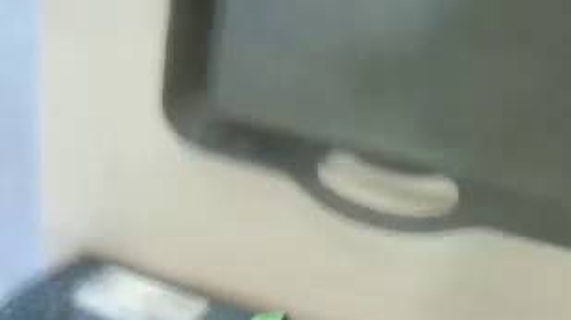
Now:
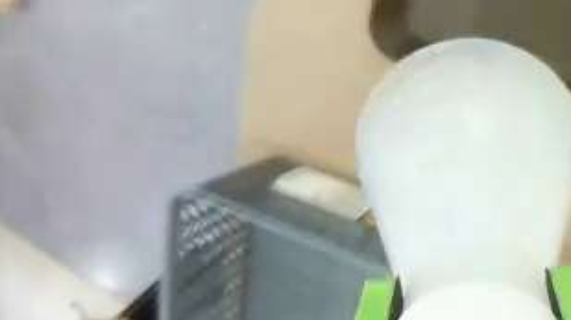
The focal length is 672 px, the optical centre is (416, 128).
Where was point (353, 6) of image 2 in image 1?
[149, 80]
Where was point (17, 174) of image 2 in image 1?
out of view
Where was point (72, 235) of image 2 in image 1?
out of view
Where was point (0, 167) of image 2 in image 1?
out of view
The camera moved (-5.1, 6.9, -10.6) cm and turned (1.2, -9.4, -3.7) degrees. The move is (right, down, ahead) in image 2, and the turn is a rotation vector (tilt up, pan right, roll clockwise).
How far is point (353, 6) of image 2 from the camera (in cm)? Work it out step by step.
Match in image 1: (149, 80)
Lens distortion: too large to triangulate
Depth ~ 54.8 cm
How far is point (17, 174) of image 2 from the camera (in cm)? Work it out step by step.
Match in image 1: out of view, so can't triangulate
Depth ~ 217.7 cm
